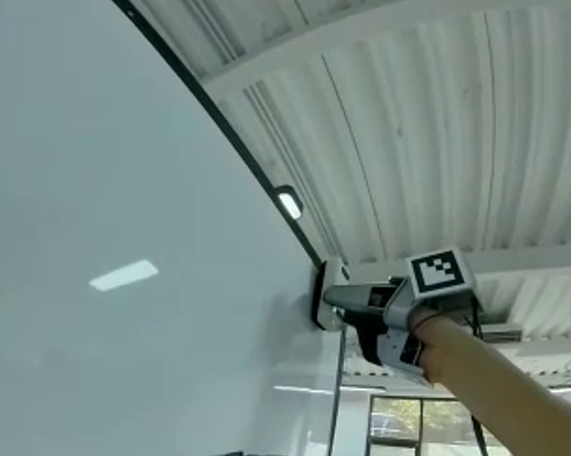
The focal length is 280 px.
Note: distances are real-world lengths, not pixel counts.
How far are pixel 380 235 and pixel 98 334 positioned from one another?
2.266 m

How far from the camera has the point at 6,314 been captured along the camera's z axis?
0.346ft

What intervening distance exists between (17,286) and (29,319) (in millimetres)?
20

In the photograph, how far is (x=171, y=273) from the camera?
0.707ft

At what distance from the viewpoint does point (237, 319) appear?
0.273 meters

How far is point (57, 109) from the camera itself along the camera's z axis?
0.537ft

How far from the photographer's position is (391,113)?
5.019ft

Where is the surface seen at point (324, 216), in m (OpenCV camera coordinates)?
(0.289, -0.088, 2.196)

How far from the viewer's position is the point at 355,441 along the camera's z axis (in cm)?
403.9

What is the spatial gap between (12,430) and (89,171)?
17.1 centimetres

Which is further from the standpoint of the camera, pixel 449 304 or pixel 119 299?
pixel 449 304

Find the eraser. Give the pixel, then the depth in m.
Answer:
[325,297], 0.411 m

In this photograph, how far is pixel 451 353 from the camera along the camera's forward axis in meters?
0.266

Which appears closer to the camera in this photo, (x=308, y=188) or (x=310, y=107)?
(x=310, y=107)

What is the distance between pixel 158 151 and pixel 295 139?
1.597m

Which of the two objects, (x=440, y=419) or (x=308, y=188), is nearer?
(x=308, y=188)

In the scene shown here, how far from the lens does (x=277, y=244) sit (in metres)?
0.380

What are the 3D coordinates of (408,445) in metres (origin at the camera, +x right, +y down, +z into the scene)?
(2.319, 3.647, 3.897)
